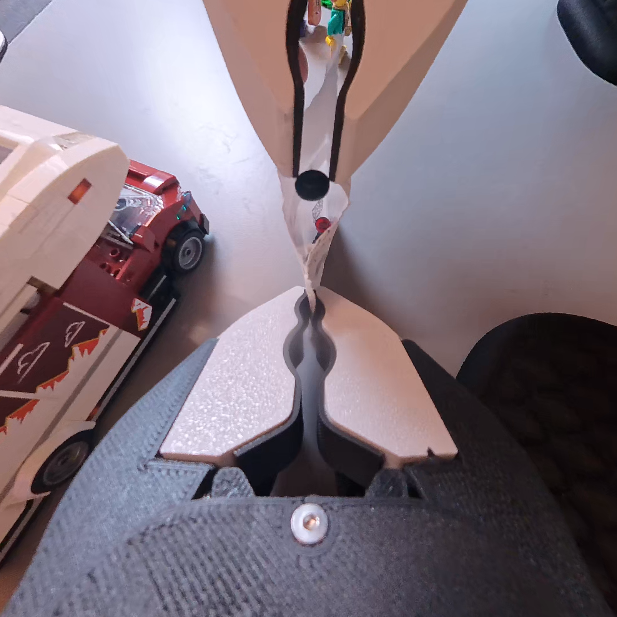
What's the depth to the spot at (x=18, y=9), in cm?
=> 26.9 cm
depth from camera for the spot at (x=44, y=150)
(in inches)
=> 3.7 in
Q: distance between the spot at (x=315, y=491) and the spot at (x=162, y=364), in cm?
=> 9.3 cm
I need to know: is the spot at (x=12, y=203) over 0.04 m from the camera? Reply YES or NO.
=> YES
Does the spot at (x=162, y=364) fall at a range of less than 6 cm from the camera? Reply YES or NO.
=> NO
